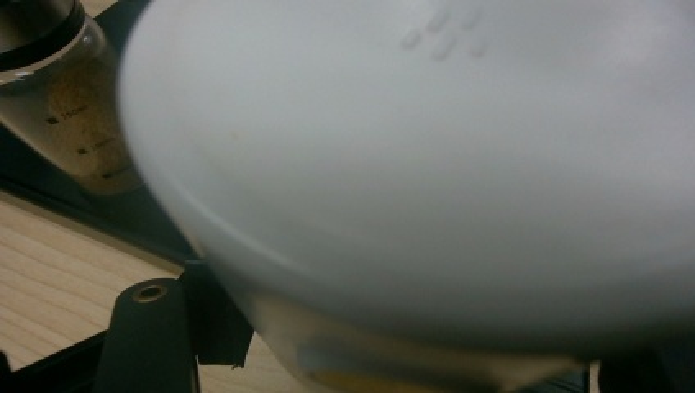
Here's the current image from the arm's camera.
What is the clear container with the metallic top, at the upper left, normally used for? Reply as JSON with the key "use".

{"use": "holding dry seasoning or a similar ingredient"}

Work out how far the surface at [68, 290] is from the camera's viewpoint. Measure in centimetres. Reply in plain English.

It's roughly 16.5 cm from the lens.

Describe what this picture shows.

A close, blurry view of a large white lid on a container, with a clear jar of tan granules at the upper left and dark gripper-like parts along the bottom.

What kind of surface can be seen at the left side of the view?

It is a light surface with a wood grain, with something dark lying on part of it.

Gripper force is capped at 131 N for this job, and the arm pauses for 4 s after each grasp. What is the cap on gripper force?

The gripper force is capped at 131 N.

